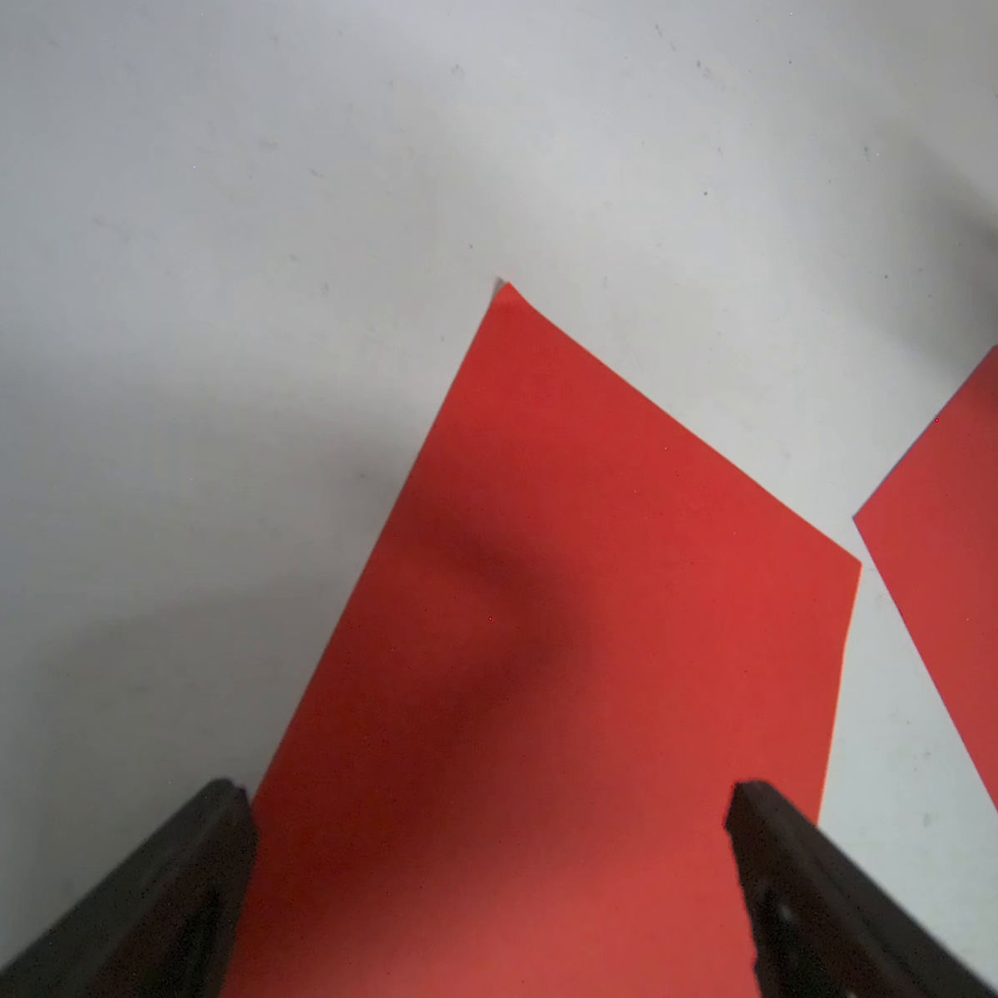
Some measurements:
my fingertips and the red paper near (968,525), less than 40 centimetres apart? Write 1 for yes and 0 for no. 1
